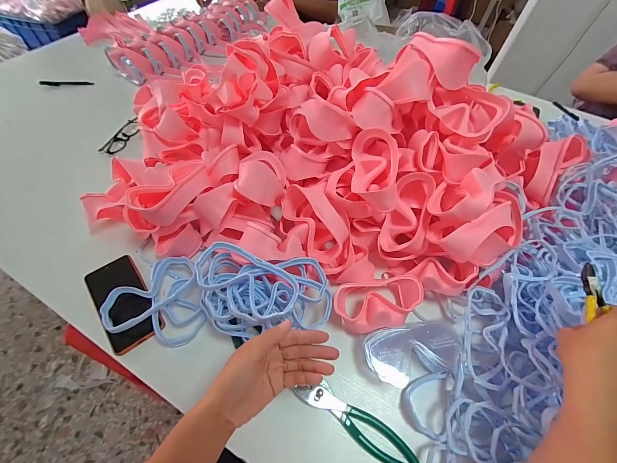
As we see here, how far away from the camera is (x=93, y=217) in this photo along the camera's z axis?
1.691 feet

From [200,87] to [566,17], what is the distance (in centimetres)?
171.5

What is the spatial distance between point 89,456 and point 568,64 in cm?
261.6

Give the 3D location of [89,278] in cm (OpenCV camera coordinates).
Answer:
(-37.9, 8.1, 48.2)

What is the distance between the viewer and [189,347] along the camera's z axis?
58.3cm

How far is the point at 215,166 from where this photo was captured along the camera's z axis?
52.0 centimetres

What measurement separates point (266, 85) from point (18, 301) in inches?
61.78

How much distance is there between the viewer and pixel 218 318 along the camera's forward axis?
1.318 ft

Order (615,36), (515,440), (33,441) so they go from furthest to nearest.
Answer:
(615,36), (33,441), (515,440)

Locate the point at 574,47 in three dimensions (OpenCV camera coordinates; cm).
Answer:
(126.0, -87.4, 132.0)

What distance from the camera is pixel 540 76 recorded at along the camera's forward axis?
56.96 inches

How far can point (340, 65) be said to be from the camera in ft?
1.742

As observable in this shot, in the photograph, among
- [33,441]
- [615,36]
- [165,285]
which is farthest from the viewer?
[615,36]

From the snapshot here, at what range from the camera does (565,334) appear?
12.96 inches

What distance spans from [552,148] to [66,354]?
5.512 feet

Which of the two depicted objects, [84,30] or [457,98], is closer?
[457,98]

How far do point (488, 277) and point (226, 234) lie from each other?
1.459 ft

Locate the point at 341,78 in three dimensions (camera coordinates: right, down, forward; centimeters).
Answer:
(6.4, -29.3, 53.2)

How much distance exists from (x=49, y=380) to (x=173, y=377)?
0.957m

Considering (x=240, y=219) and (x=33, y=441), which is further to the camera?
(x=33, y=441)

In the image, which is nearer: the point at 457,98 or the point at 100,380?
the point at 457,98

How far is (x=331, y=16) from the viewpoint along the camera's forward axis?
1.261 metres

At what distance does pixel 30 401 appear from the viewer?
1045mm
